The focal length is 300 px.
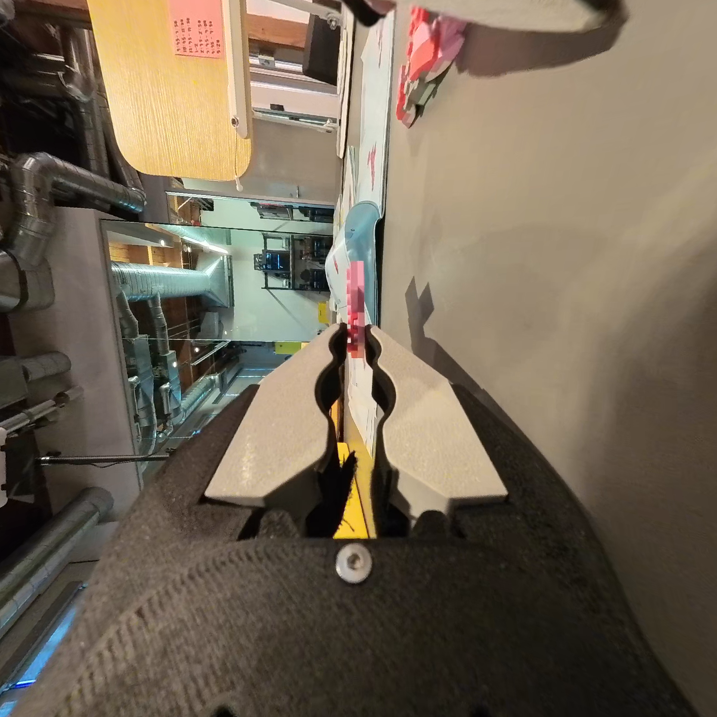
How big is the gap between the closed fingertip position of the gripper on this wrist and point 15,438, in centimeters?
358.1

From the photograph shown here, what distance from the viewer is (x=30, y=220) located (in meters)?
2.125

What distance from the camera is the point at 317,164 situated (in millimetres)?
3920

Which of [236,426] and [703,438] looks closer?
[703,438]

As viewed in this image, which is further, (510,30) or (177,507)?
(510,30)

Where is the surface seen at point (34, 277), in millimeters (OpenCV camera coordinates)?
(-2452, -615, 2277)

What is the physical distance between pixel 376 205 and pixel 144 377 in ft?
13.909

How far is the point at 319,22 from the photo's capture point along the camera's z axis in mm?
2223

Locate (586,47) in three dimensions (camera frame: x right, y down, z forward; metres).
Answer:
(0.048, -0.066, 0.064)

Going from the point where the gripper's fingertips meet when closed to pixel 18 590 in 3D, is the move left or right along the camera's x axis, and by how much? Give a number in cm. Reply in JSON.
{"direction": "left", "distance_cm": 233.2}

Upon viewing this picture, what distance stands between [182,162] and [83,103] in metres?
3.562

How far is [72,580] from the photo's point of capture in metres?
2.757

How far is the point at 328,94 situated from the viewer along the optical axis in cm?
357.0

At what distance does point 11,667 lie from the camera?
2.133 m

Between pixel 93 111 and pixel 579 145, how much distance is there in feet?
13.712

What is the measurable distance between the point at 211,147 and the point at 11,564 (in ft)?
10.721

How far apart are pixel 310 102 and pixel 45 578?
16.924 ft

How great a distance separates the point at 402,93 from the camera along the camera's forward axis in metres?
0.155

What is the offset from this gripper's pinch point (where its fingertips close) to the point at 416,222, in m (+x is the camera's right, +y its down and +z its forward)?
(0.031, -0.058, 0.009)

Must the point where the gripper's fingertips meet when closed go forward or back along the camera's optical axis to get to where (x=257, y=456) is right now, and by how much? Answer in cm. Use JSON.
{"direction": "back", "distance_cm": 8.0}

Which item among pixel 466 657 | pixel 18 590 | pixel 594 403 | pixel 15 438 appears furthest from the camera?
pixel 15 438

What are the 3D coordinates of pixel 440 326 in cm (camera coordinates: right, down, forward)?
(3.6, -1.4, 13.1)

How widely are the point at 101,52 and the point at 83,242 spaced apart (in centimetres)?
273.3

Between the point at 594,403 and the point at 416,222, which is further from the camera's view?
the point at 416,222

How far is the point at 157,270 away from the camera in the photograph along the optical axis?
4180 millimetres

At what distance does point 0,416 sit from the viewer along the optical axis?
2180mm

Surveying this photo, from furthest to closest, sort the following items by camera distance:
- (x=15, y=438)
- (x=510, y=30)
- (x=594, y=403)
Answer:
(x=15, y=438) → (x=510, y=30) → (x=594, y=403)
